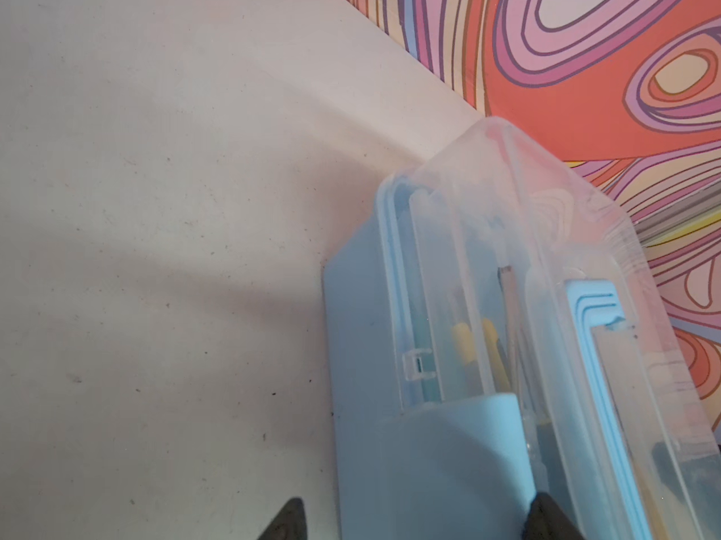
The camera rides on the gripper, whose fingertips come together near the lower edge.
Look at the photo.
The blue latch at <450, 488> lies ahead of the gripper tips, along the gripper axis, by 0.01 metres.
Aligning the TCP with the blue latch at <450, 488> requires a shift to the right.
